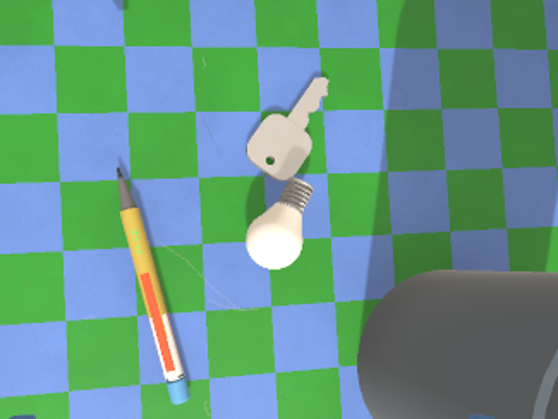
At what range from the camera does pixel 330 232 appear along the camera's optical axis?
0.23 m

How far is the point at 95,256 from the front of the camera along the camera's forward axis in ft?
0.68

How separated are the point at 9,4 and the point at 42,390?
15.5cm

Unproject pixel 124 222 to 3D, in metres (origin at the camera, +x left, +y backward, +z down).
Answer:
(0.061, -0.206, 0.005)

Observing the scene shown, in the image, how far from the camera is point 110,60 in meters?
0.22

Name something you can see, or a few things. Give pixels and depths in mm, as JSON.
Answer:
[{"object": "bulb", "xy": [280, 227], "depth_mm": 202}, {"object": "pen", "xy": [151, 294], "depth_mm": 204}, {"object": "key", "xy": [285, 136], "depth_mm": 226}]

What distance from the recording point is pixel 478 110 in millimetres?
250

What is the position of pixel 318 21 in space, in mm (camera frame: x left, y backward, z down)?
(-17, -238, -82)

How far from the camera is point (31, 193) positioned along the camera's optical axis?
8.10 inches

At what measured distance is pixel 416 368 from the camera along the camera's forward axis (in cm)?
17.5

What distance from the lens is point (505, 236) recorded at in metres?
0.25

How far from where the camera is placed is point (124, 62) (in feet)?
0.72
